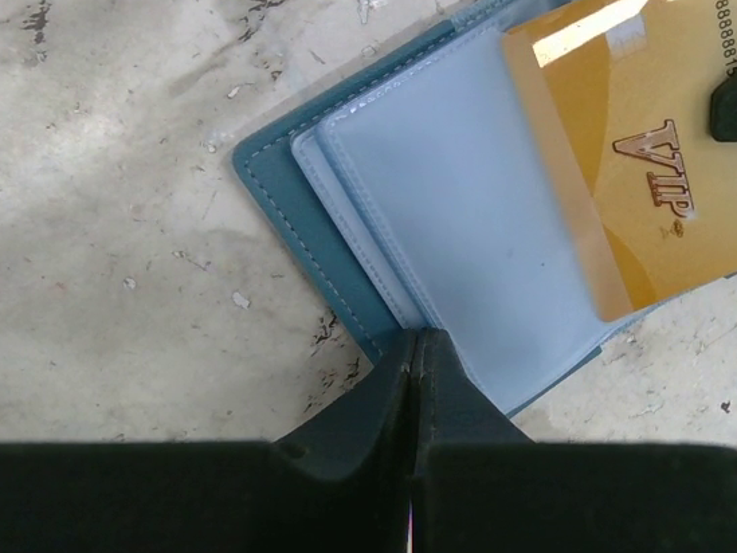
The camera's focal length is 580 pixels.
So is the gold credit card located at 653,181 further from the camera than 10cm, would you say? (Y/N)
Y

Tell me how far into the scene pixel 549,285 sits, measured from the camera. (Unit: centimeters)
Roughly 14.9cm.

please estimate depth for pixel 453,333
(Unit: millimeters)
147mm or so.

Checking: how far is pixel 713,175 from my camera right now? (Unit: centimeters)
The depth is 13.7cm.

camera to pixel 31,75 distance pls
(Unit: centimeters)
I'd estimate 12.1cm.

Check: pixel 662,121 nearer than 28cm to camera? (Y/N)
Y

